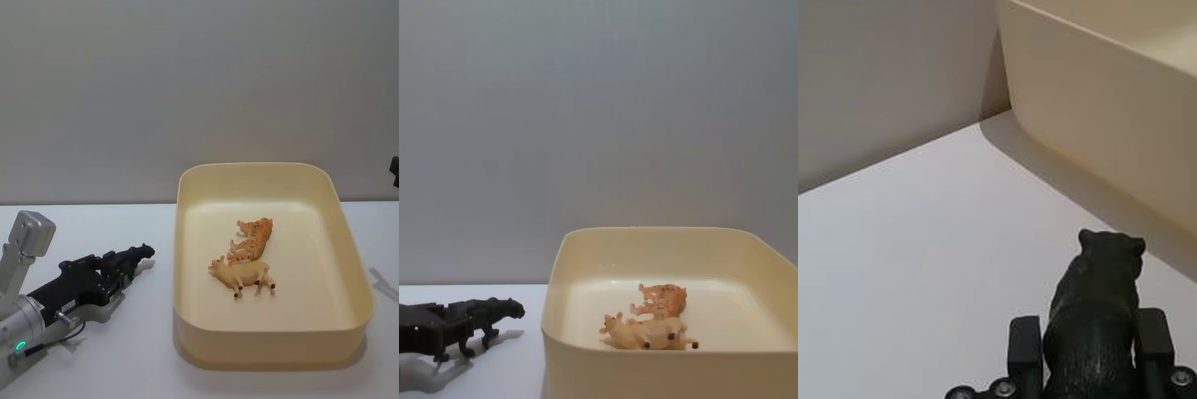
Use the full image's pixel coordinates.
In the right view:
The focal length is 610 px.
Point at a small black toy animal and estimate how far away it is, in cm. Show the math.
Position in the image: (1091, 344)
Opposite edges: (1043, 345), (1134, 348)
Size in pixels = sqrt((1134 - 1043)^2 + (348 - 345)^2) = 91 px
Actual size ≈ 2.4 cm
Distance = focal length * actual size / size in pixels = 610 * 2.4 / 91 = 16.1 cm
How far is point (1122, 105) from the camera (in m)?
0.243
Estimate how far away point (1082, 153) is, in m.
0.286
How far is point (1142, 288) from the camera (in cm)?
23.9
